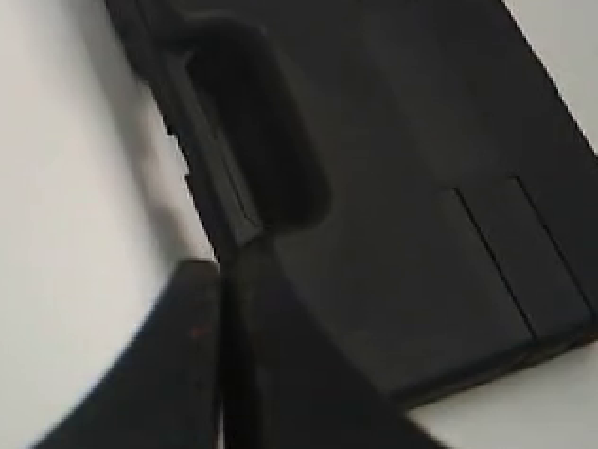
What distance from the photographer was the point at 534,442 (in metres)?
0.475

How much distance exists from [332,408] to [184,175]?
0.375m

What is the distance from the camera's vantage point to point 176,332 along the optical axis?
0.096 meters

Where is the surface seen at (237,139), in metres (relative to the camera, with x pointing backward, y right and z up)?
(-0.442, -0.029, 0.040)

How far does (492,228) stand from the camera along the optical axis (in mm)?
450

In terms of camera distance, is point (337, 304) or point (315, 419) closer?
point (315, 419)

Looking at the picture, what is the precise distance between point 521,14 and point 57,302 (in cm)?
37.5

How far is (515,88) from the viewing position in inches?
19.71

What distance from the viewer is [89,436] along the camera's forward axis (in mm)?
76

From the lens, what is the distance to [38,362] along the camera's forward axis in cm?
38.2

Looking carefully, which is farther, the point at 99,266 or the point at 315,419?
the point at 99,266

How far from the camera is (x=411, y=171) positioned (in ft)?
1.451

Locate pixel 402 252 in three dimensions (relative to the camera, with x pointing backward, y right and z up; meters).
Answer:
(-0.420, 0.045, -0.012)

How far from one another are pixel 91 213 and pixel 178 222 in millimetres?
42

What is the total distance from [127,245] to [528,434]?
0.213 meters

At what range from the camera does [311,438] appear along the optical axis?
3.04 inches

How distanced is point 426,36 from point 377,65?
0.137ft

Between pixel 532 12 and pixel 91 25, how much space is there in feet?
1.010

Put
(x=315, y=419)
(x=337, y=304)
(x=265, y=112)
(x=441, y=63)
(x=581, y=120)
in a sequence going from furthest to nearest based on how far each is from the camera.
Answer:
(x=581, y=120), (x=441, y=63), (x=265, y=112), (x=337, y=304), (x=315, y=419)

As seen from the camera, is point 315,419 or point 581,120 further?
point 581,120

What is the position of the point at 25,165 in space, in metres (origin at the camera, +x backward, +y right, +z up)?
(-0.416, -0.124, 0.026)

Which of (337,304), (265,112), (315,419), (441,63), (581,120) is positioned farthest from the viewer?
(581,120)

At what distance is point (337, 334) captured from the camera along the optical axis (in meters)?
0.389
